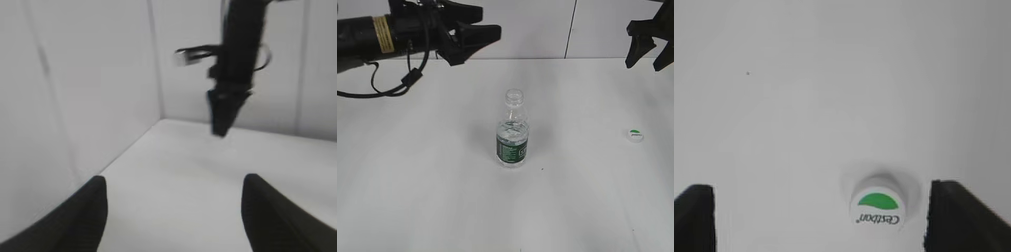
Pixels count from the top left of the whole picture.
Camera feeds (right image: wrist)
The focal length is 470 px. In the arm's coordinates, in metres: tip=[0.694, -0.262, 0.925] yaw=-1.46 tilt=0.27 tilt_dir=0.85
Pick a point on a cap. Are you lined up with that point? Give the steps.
Cap: pixel (878, 203)
Where the gripper would land: (865, 110)
Error right in the picture ≈ 0.009 m
Error up in the picture ≈ -0.048 m
Picture right, in the arm's axes = (cos(yaw), sin(yaw)) = (cos(-1.46), sin(-1.46)) = (0.111, -0.994)
Picture up, in the arm's axes = (-sin(yaw), cos(yaw)) = (0.994, 0.111)
Move = error right * picture right + error up * picture up = 0.009 * (0.111, -0.994) + (-0.048) * (0.994, 0.111) = (-0.047, -0.014) m
New position = tip + move = (0.694, -0.262) + (-0.047, -0.014) = (0.647, -0.276) m
Distance to move = sqrt((-0.047)^2 + (-0.014)^2) = 0.049 m
Lined up (within 0.02 m)? 0.049 >= 0.02, so no
